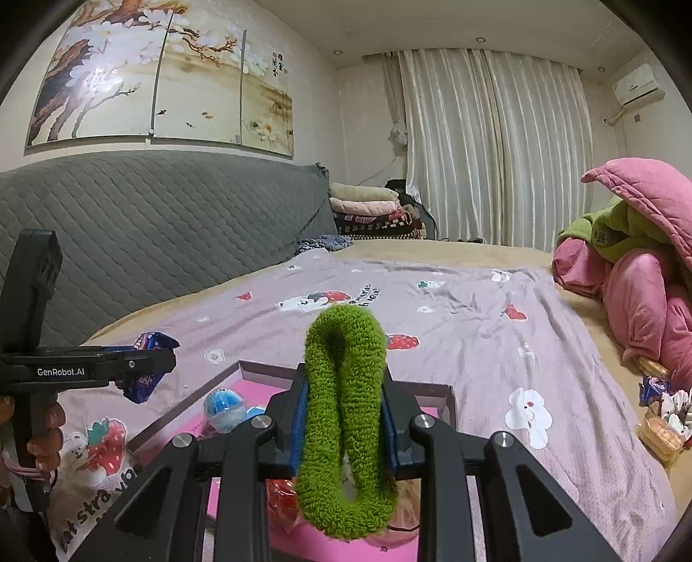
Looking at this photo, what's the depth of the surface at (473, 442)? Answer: 6.8 centimeters.
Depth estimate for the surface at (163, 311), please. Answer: 65.7 centimeters.
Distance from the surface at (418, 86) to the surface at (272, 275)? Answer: 265.6 centimeters.
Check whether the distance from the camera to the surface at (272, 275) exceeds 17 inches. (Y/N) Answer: Y.
